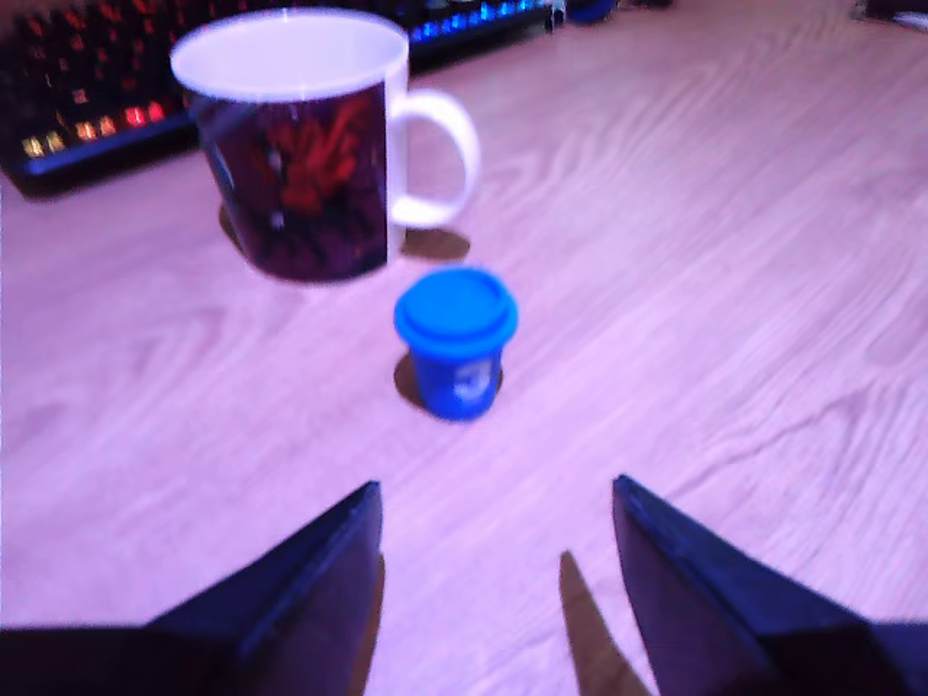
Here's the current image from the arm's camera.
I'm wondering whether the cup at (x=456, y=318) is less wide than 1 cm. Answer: no
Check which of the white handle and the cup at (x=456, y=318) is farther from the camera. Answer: the white handle
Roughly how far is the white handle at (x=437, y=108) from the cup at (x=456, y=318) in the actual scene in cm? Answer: 8.5 cm
